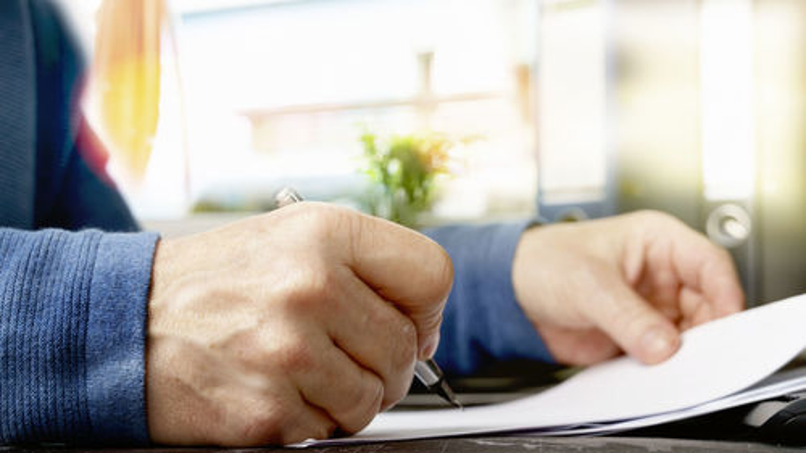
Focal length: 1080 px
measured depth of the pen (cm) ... 47.3
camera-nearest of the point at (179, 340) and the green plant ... point at (179, 340)
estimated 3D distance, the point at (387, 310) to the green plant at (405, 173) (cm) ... 108.6
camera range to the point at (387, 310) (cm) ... 40.4
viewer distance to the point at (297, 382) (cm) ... 39.0
